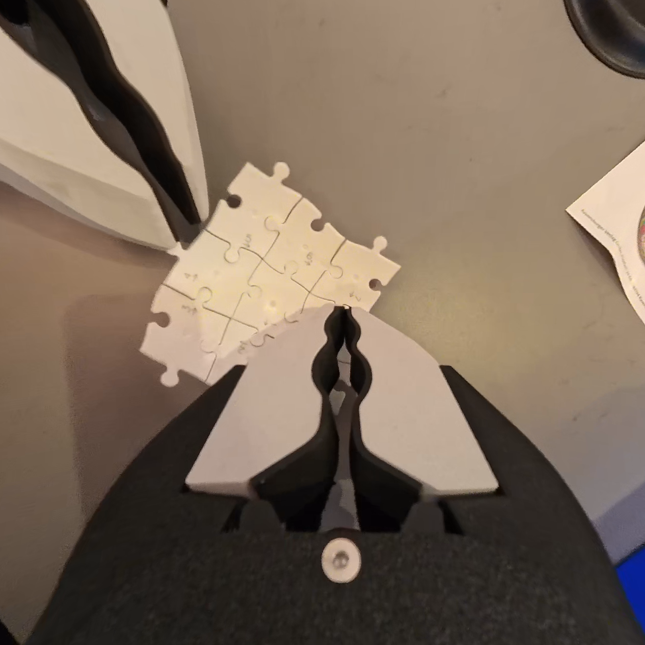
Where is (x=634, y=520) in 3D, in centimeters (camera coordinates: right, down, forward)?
(16.6, 10.5, 15.4)

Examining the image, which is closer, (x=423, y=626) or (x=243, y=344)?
(x=423, y=626)

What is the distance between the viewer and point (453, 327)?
0.499ft

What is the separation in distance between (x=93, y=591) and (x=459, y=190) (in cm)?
17.9

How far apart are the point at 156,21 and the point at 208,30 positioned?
71 mm

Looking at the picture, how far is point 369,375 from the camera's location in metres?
0.090

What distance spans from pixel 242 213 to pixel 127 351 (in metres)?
0.078

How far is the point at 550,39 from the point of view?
15.7cm

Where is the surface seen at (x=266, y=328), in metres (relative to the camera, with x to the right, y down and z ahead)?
(-0.025, 0.003, 0.147)

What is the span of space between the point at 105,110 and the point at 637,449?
290 millimetres

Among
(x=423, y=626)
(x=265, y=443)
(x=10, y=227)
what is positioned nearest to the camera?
(x=423, y=626)

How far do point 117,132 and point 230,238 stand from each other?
55 mm

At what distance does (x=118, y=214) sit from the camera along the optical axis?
9.6 centimetres

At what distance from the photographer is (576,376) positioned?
0.506ft

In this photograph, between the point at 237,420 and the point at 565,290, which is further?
the point at 565,290

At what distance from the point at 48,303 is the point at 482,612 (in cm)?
17.6

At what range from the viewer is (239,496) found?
6.2 centimetres

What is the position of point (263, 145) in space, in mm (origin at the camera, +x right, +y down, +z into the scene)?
(-26, -79, 150)

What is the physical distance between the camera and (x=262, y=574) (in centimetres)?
4.6

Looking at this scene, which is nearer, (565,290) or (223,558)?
(223,558)

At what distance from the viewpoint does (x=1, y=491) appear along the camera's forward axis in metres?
0.140

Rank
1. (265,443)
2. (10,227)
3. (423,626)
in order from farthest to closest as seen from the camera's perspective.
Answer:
(10,227)
(265,443)
(423,626)

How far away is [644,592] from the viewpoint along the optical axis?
13.5cm
